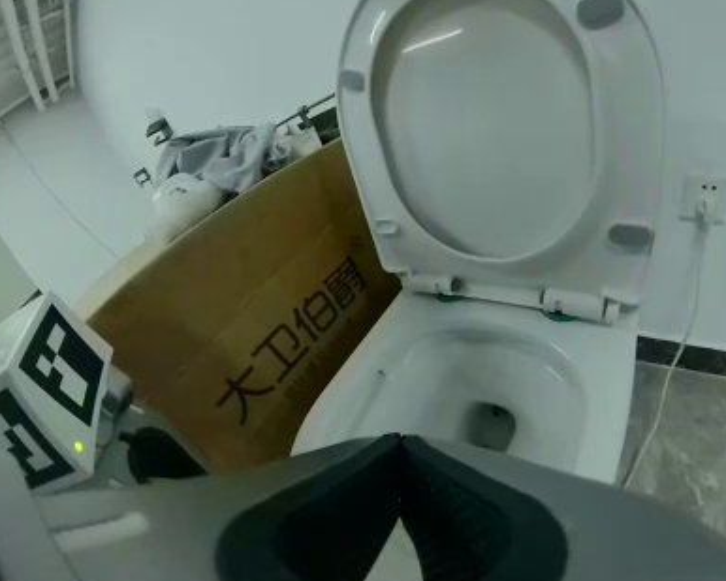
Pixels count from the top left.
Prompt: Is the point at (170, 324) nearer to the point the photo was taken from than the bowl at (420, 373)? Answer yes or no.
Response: yes

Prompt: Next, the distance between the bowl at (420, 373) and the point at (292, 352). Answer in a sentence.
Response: The distance of the bowl at (420, 373) from the point at (292, 352) is about 212 millimetres.

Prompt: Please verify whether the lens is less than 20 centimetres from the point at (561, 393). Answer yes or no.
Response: no

